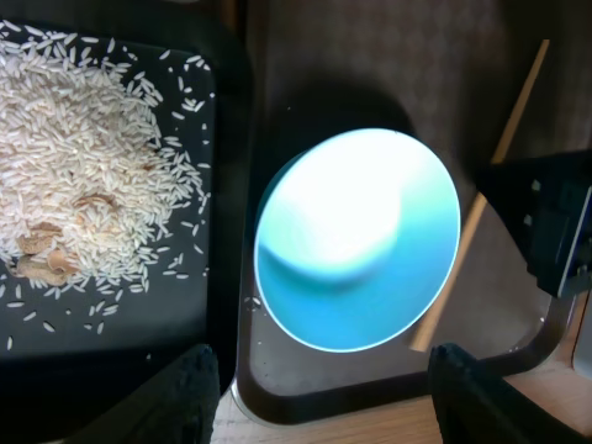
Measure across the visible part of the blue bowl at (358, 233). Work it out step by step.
Physical size ≈ 11.6 cm
Edges: (255, 240), (458, 240)
Apparent size = 458 - 255 = 203 px
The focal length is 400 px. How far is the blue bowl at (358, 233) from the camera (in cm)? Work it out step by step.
Depth = focal length * physical size / apparent size = 400 * 11.6 / 203 = 22.9 cm
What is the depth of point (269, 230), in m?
0.229
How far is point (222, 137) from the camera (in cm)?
20.7
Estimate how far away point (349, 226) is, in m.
0.250
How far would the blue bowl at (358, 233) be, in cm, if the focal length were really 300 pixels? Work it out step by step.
Depth = focal length * physical size / apparent size = 300 * 11.6 / 203 = 17.1 cm
